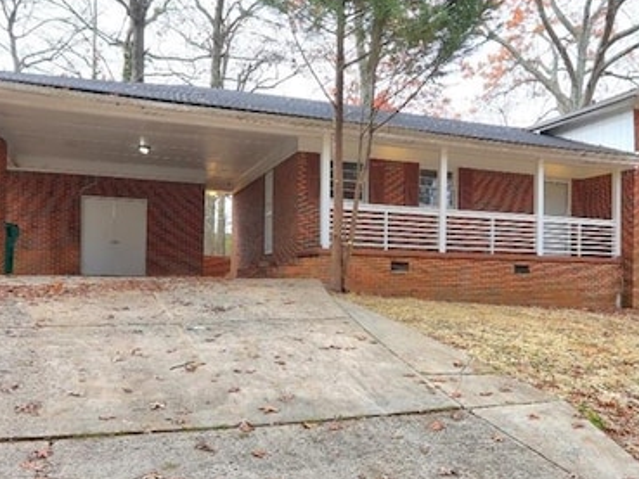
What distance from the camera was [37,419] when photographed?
4.18m

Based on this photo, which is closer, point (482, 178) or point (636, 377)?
point (636, 377)

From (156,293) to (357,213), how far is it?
3.95 metres

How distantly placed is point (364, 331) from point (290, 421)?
8.87ft

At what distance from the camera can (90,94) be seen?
9.77 m

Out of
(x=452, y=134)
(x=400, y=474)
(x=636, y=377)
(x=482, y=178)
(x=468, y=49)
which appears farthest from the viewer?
(x=482, y=178)

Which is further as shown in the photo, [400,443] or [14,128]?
[14,128]

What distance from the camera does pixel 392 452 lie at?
3909 millimetres

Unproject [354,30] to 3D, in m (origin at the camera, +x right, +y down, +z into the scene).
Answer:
(0.52, -3.09, 9.17)

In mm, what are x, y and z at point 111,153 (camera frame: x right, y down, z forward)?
(-4440, -1881, 14023)

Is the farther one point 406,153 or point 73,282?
point 406,153

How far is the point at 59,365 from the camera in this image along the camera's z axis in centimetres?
527

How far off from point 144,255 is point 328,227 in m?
6.53

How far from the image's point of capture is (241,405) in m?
4.55

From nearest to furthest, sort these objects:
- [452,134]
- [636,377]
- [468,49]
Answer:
[636,377], [468,49], [452,134]

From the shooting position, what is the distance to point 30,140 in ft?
42.5

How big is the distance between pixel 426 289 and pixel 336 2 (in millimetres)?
5455

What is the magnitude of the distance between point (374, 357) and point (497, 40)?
71.8ft

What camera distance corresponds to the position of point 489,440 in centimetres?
412

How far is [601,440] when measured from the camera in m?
4.21

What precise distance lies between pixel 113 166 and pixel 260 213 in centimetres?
360

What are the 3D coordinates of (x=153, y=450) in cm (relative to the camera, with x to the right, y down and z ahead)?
(-95, 122, 380)

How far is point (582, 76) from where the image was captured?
23723mm
